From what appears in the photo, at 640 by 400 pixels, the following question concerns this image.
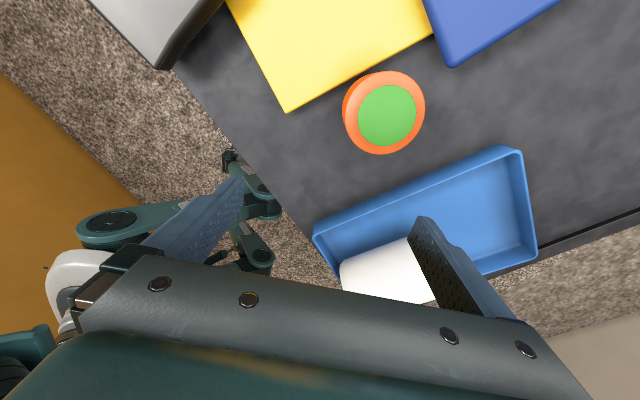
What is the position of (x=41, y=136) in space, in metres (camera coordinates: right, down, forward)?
(-1.233, -0.281, 1.046)

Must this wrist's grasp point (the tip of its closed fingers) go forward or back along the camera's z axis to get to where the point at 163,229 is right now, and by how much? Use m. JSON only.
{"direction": "back", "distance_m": 0.063}

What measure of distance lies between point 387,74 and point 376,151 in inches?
3.44

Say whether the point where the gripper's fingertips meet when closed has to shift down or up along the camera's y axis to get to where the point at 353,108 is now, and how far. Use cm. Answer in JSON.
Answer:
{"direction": "up", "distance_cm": 11.5}

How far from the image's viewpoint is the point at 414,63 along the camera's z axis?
328 mm

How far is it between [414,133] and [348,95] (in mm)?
95

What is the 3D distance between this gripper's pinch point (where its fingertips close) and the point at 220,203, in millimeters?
67

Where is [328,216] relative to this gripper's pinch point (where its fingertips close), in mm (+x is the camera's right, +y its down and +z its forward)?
(9, 24, 290)

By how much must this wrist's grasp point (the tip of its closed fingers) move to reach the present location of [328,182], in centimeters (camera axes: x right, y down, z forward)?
(0.8, -3.7, 26.0)

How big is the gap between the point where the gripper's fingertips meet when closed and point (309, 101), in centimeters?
24.4

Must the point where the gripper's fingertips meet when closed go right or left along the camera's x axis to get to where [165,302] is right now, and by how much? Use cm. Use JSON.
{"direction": "left", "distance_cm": 4.0}

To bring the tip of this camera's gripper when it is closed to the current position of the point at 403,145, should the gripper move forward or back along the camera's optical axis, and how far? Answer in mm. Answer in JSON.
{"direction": "forward", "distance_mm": 146}

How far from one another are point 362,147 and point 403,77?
8.9cm

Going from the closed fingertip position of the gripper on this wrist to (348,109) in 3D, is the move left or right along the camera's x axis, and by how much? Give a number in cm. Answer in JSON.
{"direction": "right", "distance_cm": 2.8}

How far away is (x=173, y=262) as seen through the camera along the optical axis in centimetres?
6.1

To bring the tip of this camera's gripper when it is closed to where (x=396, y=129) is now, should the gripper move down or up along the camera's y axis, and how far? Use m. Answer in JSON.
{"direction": "up", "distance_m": 0.090}

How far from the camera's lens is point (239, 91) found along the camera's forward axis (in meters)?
0.35

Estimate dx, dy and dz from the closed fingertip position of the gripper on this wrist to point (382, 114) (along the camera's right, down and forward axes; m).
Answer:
(0.065, -0.105, 0.119)

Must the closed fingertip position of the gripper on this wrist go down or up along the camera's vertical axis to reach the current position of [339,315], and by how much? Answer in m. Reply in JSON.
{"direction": "down", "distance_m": 0.021}

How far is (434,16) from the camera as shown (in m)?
0.28
